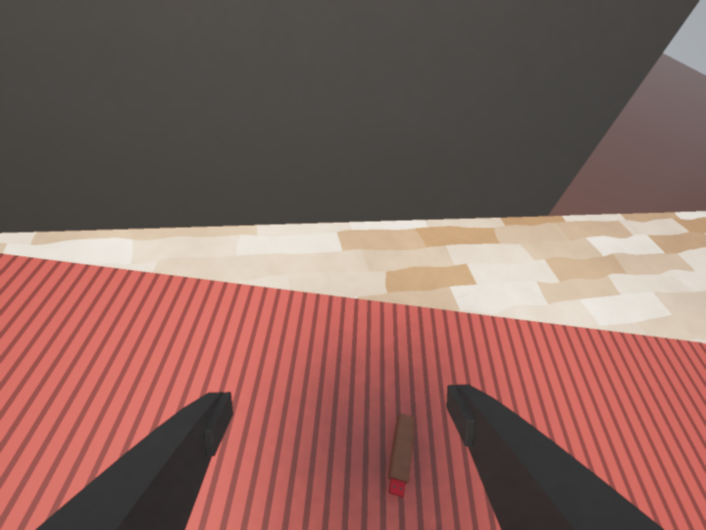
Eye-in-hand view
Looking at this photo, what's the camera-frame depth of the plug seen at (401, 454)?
20.2cm.
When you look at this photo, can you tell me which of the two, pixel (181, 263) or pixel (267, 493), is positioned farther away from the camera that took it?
I think pixel (181, 263).
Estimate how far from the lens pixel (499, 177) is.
Roughly 76.0cm from the viewpoint.
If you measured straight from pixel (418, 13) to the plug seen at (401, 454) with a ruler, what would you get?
approx 54.2cm
